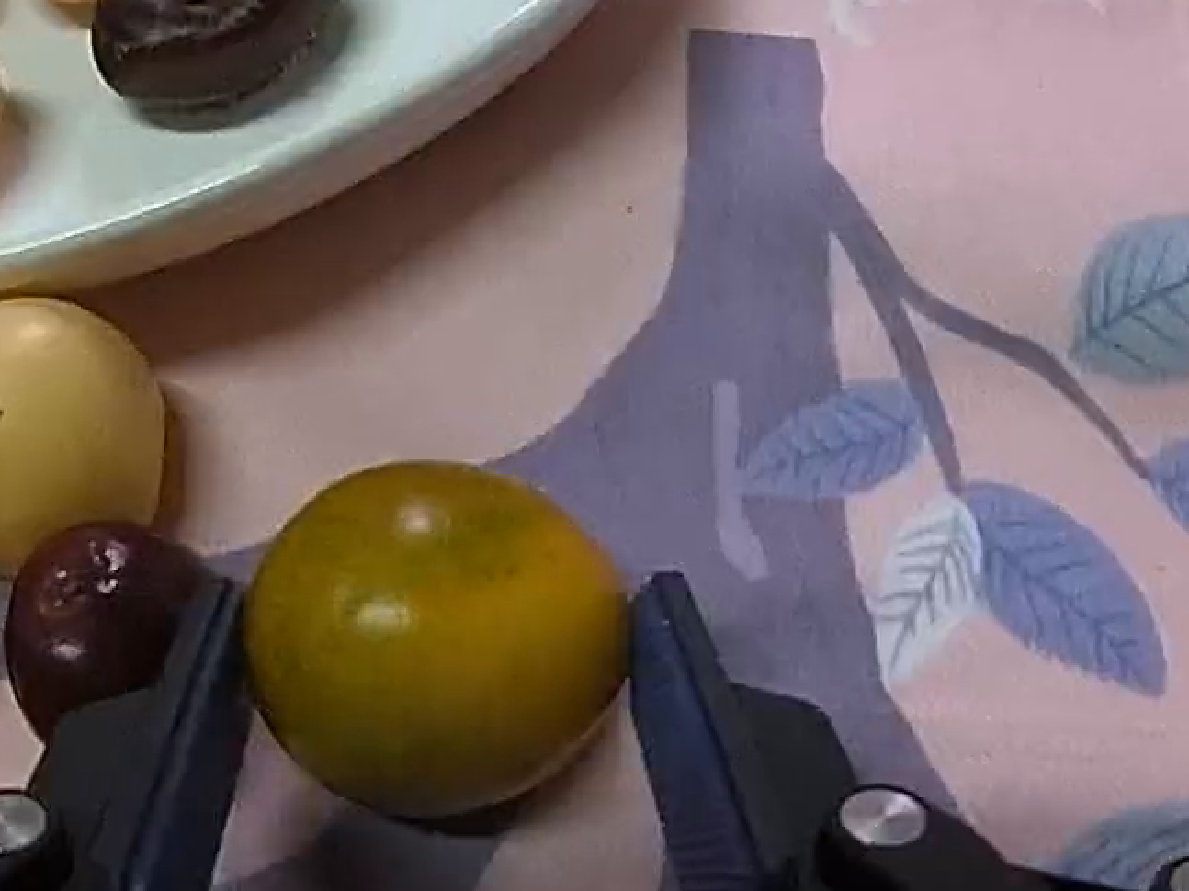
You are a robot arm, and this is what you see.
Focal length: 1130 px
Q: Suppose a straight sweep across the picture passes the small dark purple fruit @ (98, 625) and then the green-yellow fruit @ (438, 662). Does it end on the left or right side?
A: right
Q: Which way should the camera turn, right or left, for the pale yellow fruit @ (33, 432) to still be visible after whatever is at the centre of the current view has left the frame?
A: left
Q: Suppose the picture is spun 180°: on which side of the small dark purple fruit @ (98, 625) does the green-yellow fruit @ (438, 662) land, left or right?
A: left
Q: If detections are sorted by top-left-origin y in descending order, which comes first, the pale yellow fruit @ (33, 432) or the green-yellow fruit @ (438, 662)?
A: the green-yellow fruit
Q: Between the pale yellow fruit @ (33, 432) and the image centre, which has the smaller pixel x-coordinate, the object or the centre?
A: the object
